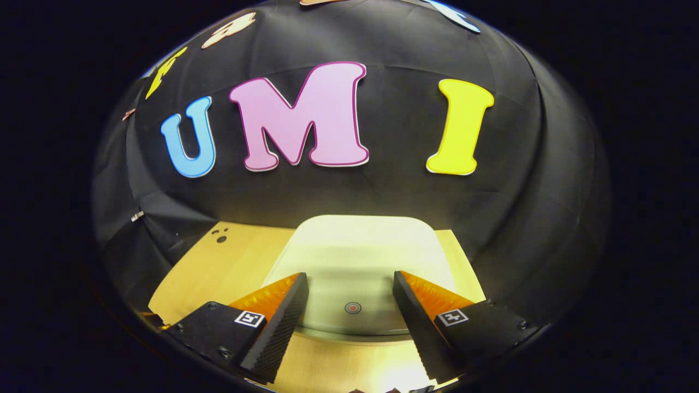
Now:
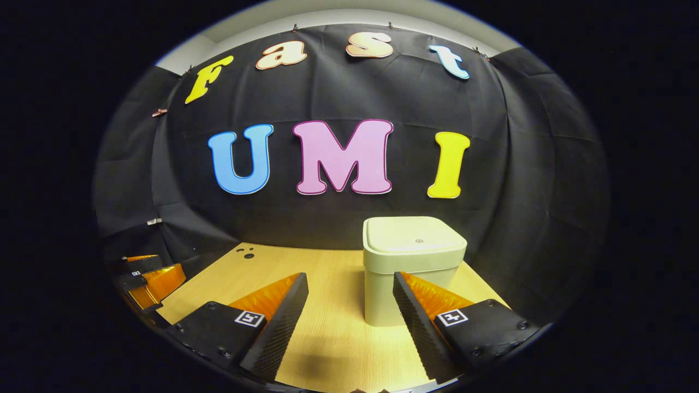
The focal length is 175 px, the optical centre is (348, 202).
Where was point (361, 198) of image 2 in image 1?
[328, 173]
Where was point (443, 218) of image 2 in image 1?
[447, 202]
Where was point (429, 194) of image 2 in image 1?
[429, 168]
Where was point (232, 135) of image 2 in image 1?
[177, 117]
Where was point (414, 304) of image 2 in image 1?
on the gripper
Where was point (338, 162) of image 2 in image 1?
[287, 126]
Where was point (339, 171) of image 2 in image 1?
[291, 138]
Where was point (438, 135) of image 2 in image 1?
[443, 83]
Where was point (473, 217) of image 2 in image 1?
[487, 201]
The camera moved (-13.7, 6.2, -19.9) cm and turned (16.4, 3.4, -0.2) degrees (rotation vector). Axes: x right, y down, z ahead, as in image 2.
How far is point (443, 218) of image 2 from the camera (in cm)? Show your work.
Same point in image 1: (447, 202)
Lens distortion: too large to triangulate
Estimated depth ~ 68.9 cm
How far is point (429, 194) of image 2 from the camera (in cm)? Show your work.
Same point in image 1: (429, 168)
Lens distortion: too large to triangulate
Estimated depth ~ 64.7 cm
